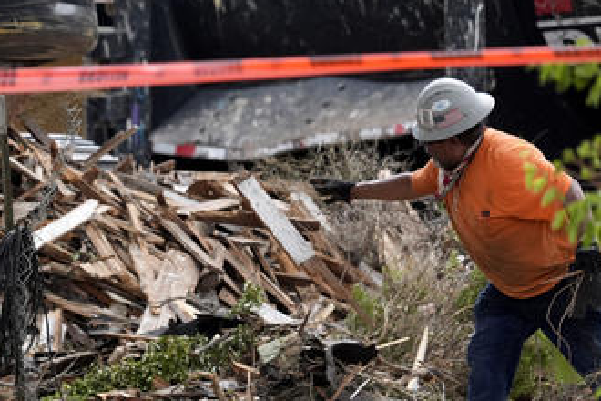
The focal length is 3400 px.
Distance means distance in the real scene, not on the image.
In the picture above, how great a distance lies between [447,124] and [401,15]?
11.9 metres

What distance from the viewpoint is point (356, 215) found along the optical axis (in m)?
21.0

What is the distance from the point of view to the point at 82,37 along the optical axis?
18.8 m

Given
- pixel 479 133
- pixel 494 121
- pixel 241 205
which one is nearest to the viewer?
pixel 479 133

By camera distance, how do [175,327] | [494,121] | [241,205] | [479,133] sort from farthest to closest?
1. [494,121]
2. [241,205]
3. [175,327]
4. [479,133]

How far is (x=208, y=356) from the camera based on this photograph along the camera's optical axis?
654 inches

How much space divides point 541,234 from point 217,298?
5.14 meters

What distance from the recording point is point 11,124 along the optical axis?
832 inches

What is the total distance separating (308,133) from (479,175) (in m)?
11.9

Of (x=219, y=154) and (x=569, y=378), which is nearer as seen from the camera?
(x=569, y=378)

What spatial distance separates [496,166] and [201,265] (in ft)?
18.7

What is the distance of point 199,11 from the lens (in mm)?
27714

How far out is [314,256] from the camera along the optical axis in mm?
19474

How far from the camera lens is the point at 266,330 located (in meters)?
17.4

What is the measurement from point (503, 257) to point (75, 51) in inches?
215

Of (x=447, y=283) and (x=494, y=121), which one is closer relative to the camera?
(x=447, y=283)

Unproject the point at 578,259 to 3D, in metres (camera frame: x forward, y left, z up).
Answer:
(13.76, -1.12, -0.24)

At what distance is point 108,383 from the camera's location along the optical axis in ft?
53.1

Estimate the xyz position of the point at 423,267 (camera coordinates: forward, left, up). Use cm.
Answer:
(1857, -67, -36)

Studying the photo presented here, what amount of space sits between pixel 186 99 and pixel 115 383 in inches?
475

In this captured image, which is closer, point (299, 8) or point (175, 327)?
point (175, 327)

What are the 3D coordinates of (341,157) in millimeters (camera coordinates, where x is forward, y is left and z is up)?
(24598, -296, 309)

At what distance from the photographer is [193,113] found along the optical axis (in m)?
27.7
